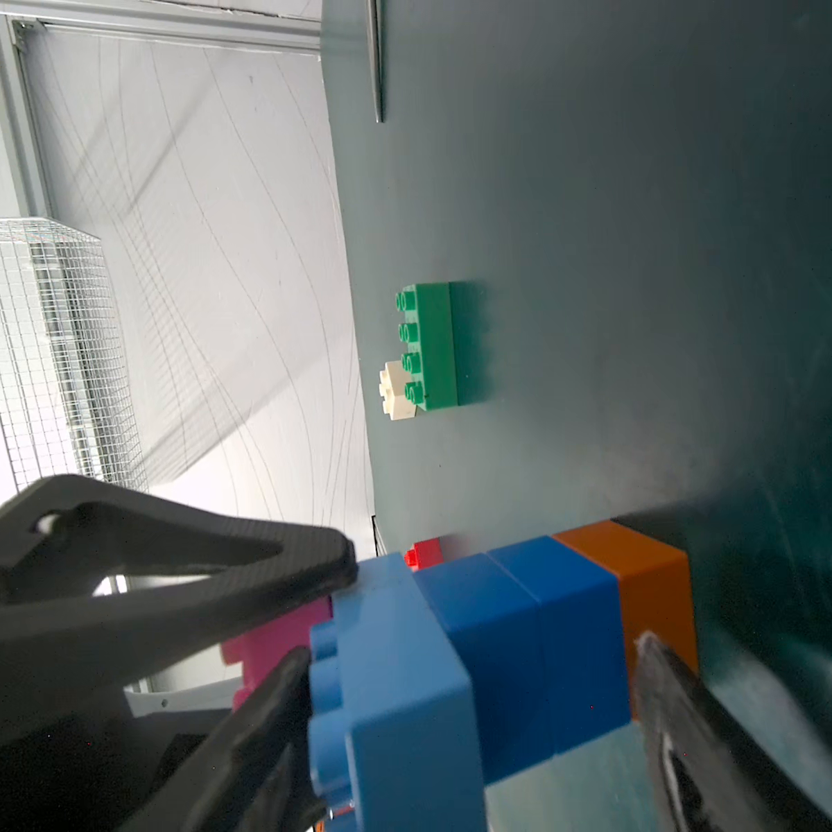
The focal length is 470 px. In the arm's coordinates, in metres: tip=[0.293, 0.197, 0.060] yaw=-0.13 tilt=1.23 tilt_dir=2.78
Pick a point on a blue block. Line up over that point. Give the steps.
Blue block: at (546, 632)
Going straight down, the gripper lands at: (674, 616)
Gap right in the image ≈ 0.007 m, ignoring height (the point only appears left of the landing spot because of the viewpoint)
Gap up in the image ≈ 0.011 m, ignoring height (the point only appears below the landing spot because of the viewpoint)
Image right, in the arm's axes = (cos(yaw), sin(yaw)) = (cos(-0.13), sin(-0.13)) = (0.992, -0.130)
Image up, in the arm's axes = (-sin(yaw), cos(yaw)) = (0.130, 0.992)
Move = gap right · image right + gap up · image up = 0.007 · (0.992, -0.130) + 0.011 · (0.130, 0.992) = (0.008, 0.010) m
New position = tip + move = (0.293, 0.197) + (0.008, 0.010) = (0.301, 0.207) m
Length of the move = √(0.008² + 0.010²) = 0.013 m
Lined up before the move (within 0.02 m)? 0.013 < 0.02, so yes
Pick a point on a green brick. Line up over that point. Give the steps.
Green brick: at (435, 344)
Going straight down, the gripper lands at: (674, 616)
Gap right in the image ≈ -0.166 m
Gap up in the image ≈ 0.043 m
Image right, in the arm's axes = (cos(yaw), sin(yaw)) = (cos(-0.13), sin(-0.13)) = (0.992, -0.130)
Image up, in the arm's axes = (-sin(yaw), cos(yaw)) = (0.130, 0.992)
Move = gap right · image right + gap up · image up = -0.166 · (0.992, -0.130) + 0.043 · (0.130, 0.992) = (-0.159, 0.064) m
New position = tip + move = (0.293, 0.197) + (-0.159, 0.064) = (0.134, 0.261) m
Length of the move = √((-0.159)² + 0.064²) = 0.171 m
Lined up before the move (within 0.02 m)? 0.171 ≥ 0.02, so no
